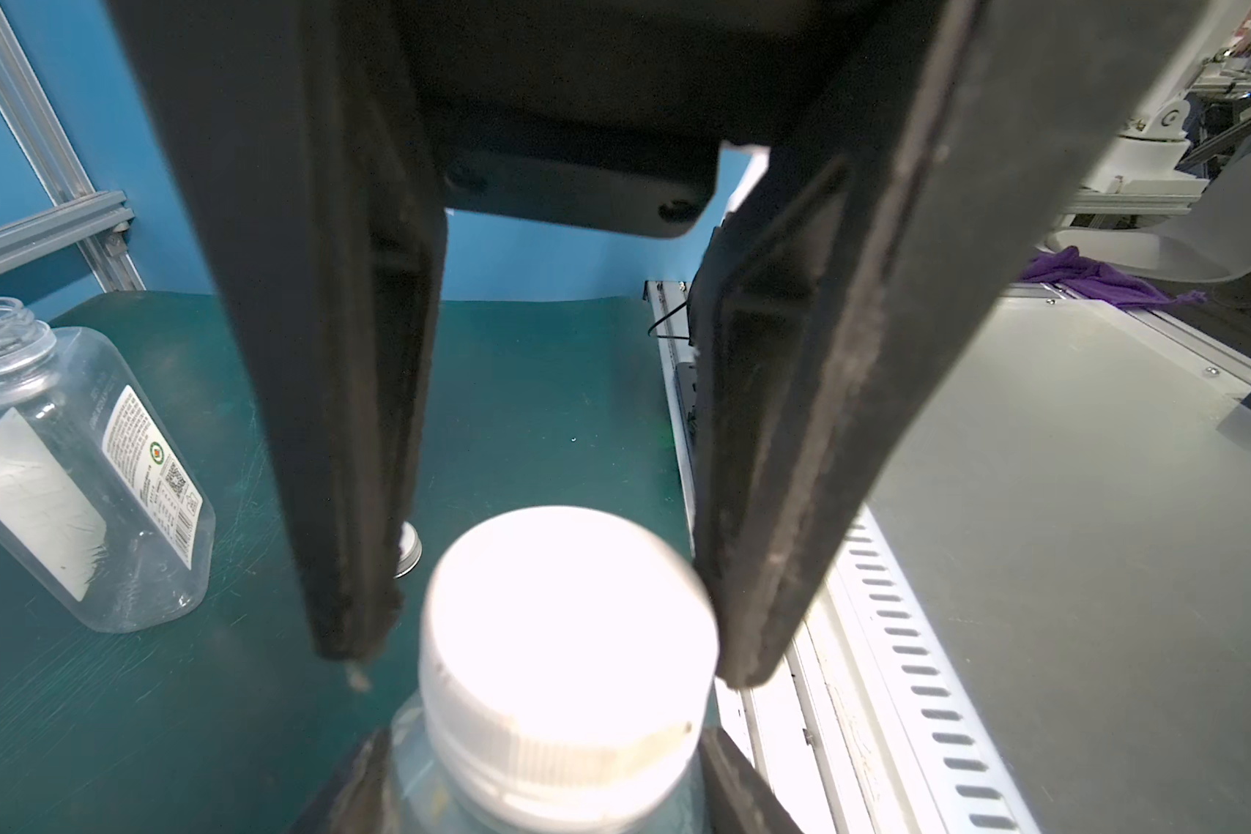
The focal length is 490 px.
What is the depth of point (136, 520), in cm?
23.5
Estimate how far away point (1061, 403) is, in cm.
44.3
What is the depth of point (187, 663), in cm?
25.8
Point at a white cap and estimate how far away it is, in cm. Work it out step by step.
Location: (570, 639)
Opposite edges: (421, 644), (706, 701)
Apparent span = √((706 - 421)² + (701 - 644)²) = 291 px
Physical span ≈ 3.6 cm
Depth = focal length · physical span / apparent span = 490 · 3.6 / 291 = 6.1 cm
